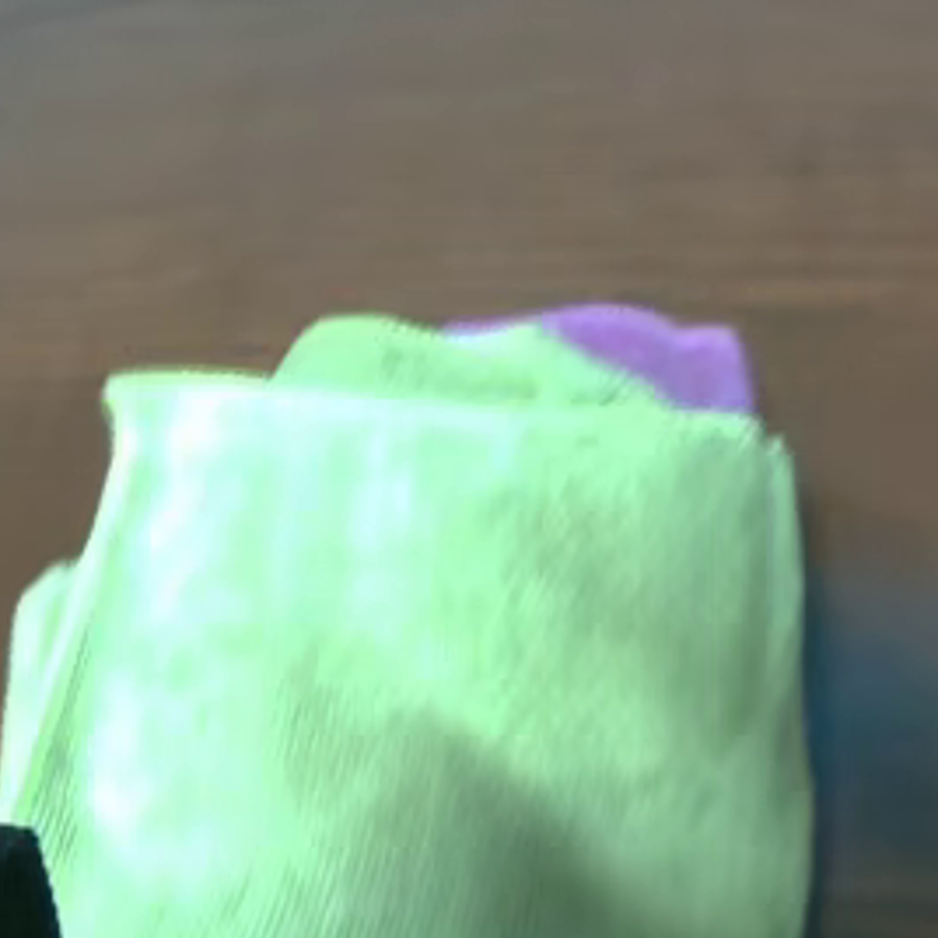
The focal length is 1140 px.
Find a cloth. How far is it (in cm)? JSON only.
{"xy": [407, 754], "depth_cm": 21.2}
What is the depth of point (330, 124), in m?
0.42
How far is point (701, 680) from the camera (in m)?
0.21
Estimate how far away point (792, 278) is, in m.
0.34
